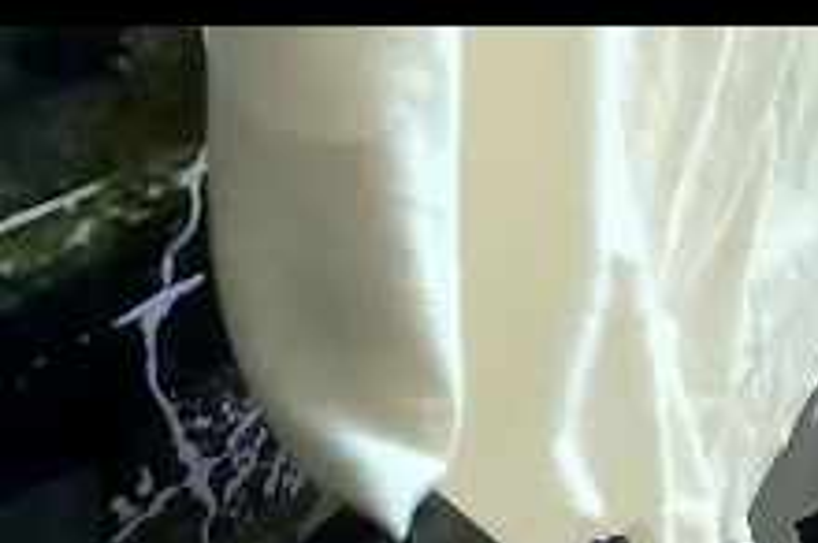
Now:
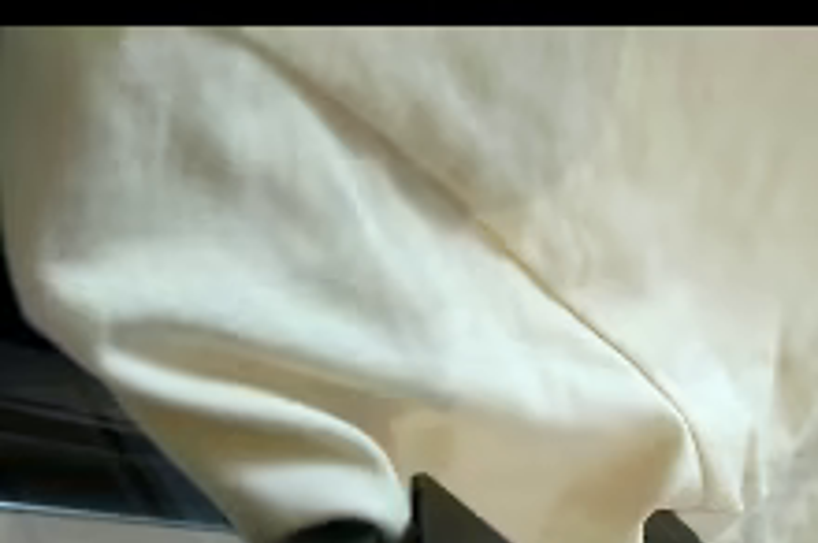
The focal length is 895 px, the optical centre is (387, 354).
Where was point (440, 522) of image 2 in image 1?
on the gripper
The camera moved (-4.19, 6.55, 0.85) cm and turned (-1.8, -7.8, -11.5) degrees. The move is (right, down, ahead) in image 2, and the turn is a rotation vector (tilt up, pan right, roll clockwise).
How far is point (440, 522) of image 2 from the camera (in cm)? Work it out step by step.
Match in image 1: it moves with the camera, so can't triangulate
Depth by eye ≈ 13.8 cm
